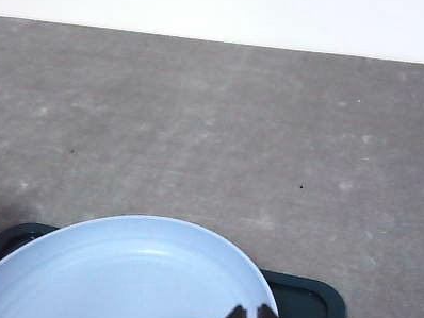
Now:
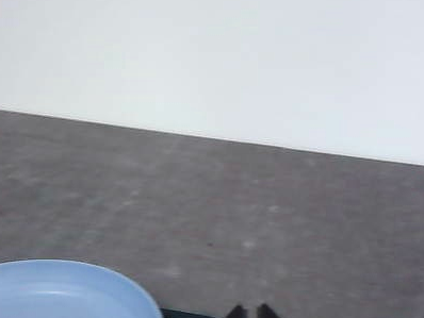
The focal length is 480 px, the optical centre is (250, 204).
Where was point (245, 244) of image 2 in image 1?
[341, 185]
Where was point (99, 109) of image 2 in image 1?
[157, 17]
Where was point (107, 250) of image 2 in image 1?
[190, 196]
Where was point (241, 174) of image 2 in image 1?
[324, 96]
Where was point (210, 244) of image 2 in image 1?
[302, 186]
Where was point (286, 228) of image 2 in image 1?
[385, 164]
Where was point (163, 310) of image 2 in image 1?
[263, 272]
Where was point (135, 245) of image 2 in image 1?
[220, 189]
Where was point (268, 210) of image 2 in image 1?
[362, 140]
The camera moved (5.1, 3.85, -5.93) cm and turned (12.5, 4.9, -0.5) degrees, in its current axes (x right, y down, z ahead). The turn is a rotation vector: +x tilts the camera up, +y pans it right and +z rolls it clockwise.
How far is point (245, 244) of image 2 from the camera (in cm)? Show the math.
Match in image 1: (341, 185)
Lens distortion: small
Corrected for the turn = (341, 185) rotated by (-12.5, -4.9, 0.5) degrees = (300, 291)
Parallax in x = 300 - 245 = 55 px
Pixels from centre = 300 - 250 = 50 px
Depth = (focal length * move right - pixels from centre * move ahead) / parallax = (480 * 5.1 - 50 * (-5.93)) / 55 = (2448 - (-296.5)) / 55 = 2744.5 / 55 = 49.9 cm
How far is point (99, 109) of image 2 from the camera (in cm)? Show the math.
Match in image 1: (157, 17)
Lens distortion: small
Corrected for the turn = (157, 17) rotated by (-12.5, -4.9, 0.5) degrees = (121, 127)
Parallax in x = 121 - 99 = 22 px
Pixels from centre = 121 - 250 = -129 px
Depth = (focal length * move right - pixels from centre * move ahead) / parallax = (480 * 5.1 - (-129) * (-5.93)) / 22 = (2448 - 764.97) / 22 = 1683.03 / 22 = 76.5 cm
